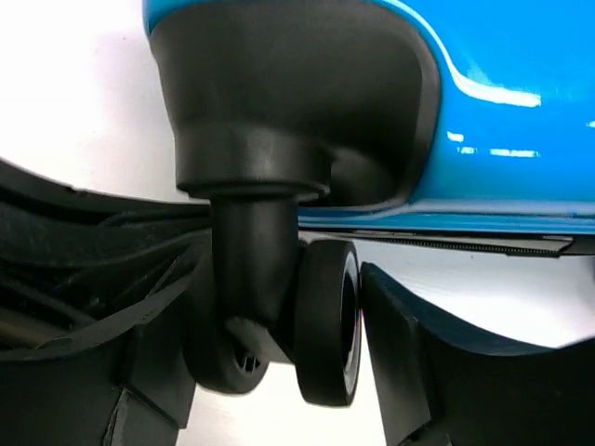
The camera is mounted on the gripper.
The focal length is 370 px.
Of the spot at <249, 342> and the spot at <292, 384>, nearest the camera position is the spot at <249, 342>.
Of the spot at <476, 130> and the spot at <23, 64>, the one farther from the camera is the spot at <23, 64>.
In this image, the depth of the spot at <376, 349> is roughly 12.3 cm.
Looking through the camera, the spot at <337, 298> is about 9.8 cm away.
